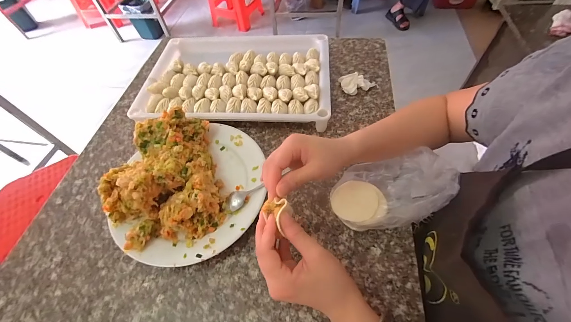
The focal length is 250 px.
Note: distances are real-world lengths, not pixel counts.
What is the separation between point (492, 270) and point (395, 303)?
12.0 centimetres

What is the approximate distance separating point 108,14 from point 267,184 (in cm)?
243.1

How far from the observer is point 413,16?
6.237 feet

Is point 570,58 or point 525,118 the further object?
point 525,118

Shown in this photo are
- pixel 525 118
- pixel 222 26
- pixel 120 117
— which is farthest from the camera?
pixel 222 26

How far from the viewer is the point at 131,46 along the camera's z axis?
6.825 feet

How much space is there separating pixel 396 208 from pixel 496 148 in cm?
13.1

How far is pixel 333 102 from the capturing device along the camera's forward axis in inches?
20.46

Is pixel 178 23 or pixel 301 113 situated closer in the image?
pixel 301 113

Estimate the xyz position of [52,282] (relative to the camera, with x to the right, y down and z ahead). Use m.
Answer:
(-0.330, 0.171, 0.355)

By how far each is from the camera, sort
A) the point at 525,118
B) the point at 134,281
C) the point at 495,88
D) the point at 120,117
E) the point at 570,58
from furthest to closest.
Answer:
the point at 120,117, the point at 134,281, the point at 495,88, the point at 525,118, the point at 570,58

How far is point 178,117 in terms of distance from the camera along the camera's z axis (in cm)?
41.3

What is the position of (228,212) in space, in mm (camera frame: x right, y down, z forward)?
(-85, 77, 374)

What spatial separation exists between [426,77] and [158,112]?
6.034 ft

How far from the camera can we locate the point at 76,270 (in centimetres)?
36.2

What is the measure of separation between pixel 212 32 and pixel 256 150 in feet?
6.609

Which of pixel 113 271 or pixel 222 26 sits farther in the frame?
pixel 222 26

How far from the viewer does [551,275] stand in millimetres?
204

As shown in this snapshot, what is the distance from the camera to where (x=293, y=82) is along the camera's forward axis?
498mm

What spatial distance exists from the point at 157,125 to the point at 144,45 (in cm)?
206.1

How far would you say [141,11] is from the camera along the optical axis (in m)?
1.866

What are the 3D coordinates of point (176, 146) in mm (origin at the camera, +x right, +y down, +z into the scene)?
(-168, -22, 384)

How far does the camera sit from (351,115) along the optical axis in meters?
0.489
